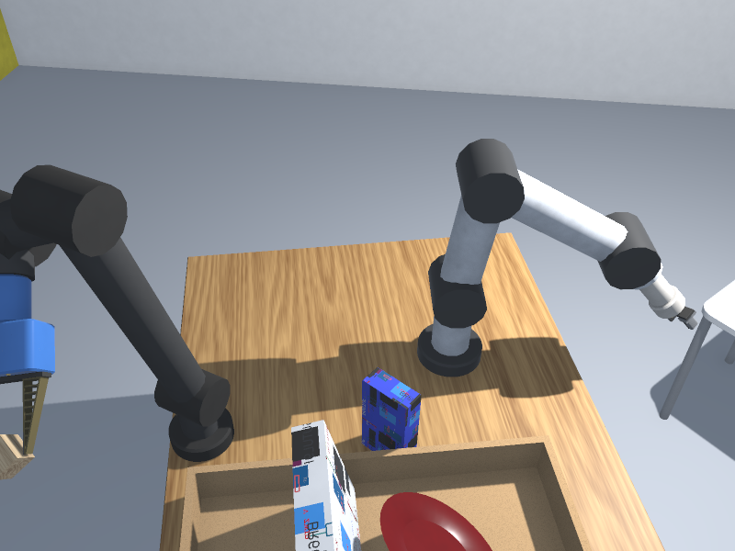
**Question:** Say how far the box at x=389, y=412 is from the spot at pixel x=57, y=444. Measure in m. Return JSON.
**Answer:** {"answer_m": 1.37}

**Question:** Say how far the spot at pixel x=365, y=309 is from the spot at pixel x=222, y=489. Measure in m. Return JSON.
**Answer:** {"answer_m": 0.52}

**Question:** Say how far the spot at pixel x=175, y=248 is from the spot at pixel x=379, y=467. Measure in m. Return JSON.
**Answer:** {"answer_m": 1.87}

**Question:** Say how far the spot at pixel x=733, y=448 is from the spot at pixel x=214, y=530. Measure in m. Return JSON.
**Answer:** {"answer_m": 1.66}

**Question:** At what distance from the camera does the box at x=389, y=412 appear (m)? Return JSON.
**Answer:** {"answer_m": 1.14}

